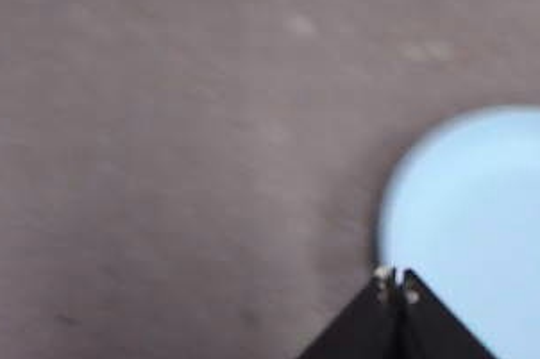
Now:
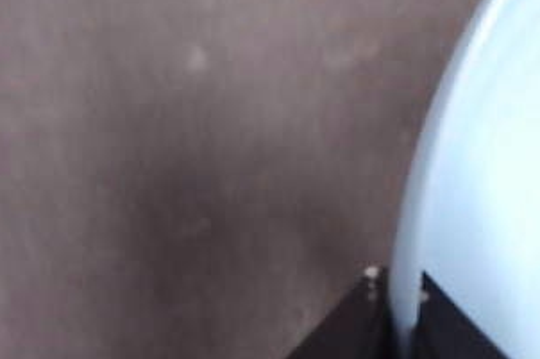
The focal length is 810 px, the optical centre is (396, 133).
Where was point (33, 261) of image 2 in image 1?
[142, 126]
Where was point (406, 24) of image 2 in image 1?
[472, 42]
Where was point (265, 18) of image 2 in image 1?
[359, 11]
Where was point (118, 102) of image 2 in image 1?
[232, 37]
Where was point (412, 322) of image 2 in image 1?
on the gripper
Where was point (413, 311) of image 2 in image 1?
on the gripper
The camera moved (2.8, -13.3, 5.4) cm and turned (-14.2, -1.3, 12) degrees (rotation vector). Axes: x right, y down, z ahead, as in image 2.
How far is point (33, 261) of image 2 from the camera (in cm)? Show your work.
Same point in image 1: (142, 126)
Lens distortion: small
Corrected for the turn = (142, 126) rotated by (14.2, 1.3, -12) degrees = (139, -24)
Parallax in y = -24 - 261 = -285 px
Pixels from centre = -24 - 133 = -157 px
Depth = (focal length * move down - pixels from centre * move ahead) / parallax = (810 * (-13.3) - (-157) * 5.4) / (-285) = (-10773 - (-847.8)) / (-285) = -9925.2 / (-285) = 34.8 cm
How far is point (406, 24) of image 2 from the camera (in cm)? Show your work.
Same point in image 1: (472, 42)
Lens distortion: small
Corrected for the turn = (472, 42) rotated by (14.2, 1.3, -12) degrees = (452, -188)
Parallax in y = -188 - 24 = -212 px
Pixels from centre = -188 - 133 = -321 px
Depth = (focal length * move down - pixels from centre * move ahead) / parallax = (810 * (-13.3) - (-321) * 5.4) / (-212) = (-10773 - (-1733.4)) / (-212) = -9039.6 / (-212) = 42.6 cm
